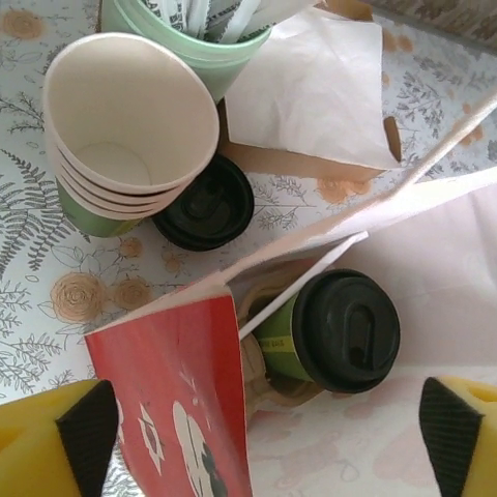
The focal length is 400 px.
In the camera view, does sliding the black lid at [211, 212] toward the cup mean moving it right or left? left
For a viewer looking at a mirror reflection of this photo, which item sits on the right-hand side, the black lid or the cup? the cup
